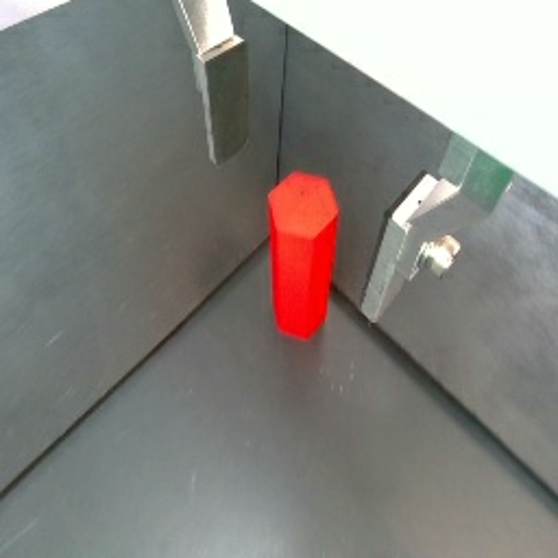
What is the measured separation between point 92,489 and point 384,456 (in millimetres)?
220

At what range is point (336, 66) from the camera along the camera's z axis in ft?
1.063

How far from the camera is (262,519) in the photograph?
0.786 ft

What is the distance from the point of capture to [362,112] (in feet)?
1.014

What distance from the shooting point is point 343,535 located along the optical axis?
0.766ft

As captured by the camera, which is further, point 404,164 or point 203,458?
point 404,164

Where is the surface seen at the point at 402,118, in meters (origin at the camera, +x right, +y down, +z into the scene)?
(0.111, -0.105, 0.291)

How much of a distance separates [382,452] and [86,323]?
24.3 centimetres

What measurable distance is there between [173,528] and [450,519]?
194mm

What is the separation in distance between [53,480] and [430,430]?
290 mm

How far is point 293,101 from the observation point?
1.143ft

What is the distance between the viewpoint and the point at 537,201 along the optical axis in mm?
241

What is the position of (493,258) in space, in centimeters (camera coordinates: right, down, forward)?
(16.6, -1.3, 25.3)

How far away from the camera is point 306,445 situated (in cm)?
26.2

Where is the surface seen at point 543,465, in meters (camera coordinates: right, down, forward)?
(0.188, 0.096, 0.235)

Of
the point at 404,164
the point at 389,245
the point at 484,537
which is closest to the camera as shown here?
the point at 389,245

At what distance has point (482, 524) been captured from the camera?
0.234 meters

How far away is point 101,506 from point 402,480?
220 mm

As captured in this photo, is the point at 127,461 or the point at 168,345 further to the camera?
the point at 168,345

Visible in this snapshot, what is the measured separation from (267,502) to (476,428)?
0.549 feet

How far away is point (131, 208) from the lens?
0.932ft

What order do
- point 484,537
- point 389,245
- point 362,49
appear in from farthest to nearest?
point 484,537
point 389,245
point 362,49

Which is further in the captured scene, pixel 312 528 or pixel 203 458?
pixel 203 458
